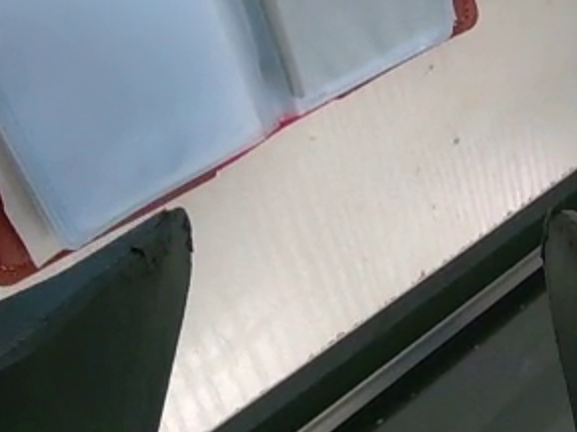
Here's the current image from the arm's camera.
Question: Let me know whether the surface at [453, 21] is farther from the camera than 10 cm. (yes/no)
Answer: yes

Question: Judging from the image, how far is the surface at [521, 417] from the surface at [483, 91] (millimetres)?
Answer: The distance from the surface at [521, 417] to the surface at [483, 91] is 138 mm.

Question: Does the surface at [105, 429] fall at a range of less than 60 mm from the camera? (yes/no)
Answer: no

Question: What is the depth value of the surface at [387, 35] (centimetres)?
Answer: The z-distance from the camera to the surface at [387, 35] is 21.7 cm.

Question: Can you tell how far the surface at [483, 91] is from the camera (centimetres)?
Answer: The estimated depth of the surface at [483, 91] from the camera is 26.1 cm.

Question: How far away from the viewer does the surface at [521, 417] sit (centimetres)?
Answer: Relative to the camera, the surface at [521, 417] sits at a depth of 31.6 cm.

